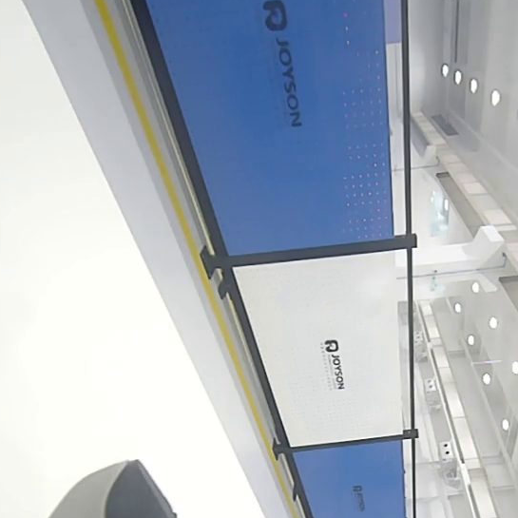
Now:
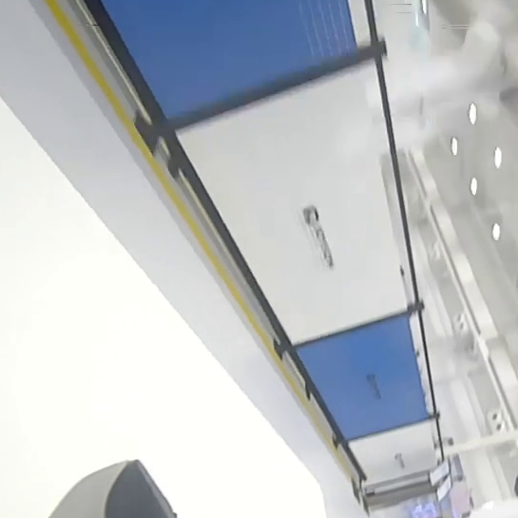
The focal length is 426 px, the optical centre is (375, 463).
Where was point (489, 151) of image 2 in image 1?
[486, 316]
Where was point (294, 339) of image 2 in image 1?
[293, 443]
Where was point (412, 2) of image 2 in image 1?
[437, 202]
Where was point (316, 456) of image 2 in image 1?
out of view
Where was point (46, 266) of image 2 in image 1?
[150, 394]
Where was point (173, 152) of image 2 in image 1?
[226, 280]
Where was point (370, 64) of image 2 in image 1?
[402, 249]
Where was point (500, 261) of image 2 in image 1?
[487, 403]
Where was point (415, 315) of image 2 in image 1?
[409, 440]
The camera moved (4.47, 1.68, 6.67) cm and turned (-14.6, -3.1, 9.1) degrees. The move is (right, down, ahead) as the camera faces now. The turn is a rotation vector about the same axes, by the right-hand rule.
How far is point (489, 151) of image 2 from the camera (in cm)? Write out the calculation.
Match in image 1: (486, 316)
Lens distortion: small
With the camera's turn undone = (486, 316) rotated by (14.6, 3.1, -9.1) degrees = (491, 155)
Disparity in y = 155 - 151 = 4 px, too small to triangulate
Estimated depth ~ 674.8 cm
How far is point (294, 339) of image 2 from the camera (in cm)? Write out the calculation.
Match in image 1: (293, 443)
Lens distortion: small
With the camera's turn undone = (293, 443) rotated by (14.6, 3.1, -9.1) degrees = (303, 344)
Disparity in x = 303 - 294 = 9 px, too small to triangulate
Estimated depth ~ 271.3 cm
